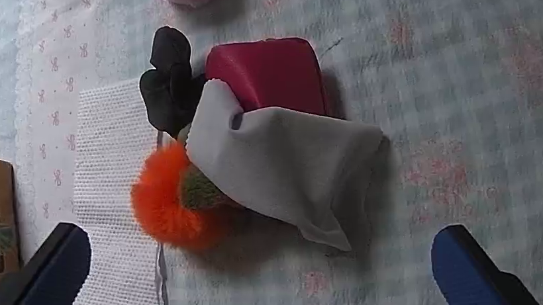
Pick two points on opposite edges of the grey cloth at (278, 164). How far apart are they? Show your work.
Real span ~ 11.3 cm
Edges: (187, 137), (366, 190)
Span in the image = sqrt((366 - 187)**2 + (190 - 137)**2) = 187 px
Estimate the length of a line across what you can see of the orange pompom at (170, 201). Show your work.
Real span ~ 6.6 cm
Edges: (146, 160), (199, 249)
Span in the image = sqrt((199 - 146)**2 + (249 - 160)**2) = 104 px
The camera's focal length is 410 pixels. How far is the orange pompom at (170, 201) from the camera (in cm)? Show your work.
Distance = focal length * real span / span in the image = 410 * 6.6 / 104 = 26.0 cm
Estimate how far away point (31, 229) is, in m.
0.365
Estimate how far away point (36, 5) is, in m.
0.439
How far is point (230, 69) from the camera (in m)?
0.235
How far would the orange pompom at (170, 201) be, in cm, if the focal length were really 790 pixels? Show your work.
Distance = focal length * real span / span in the image = 790 * 6.6 / 104 = 50.1 cm
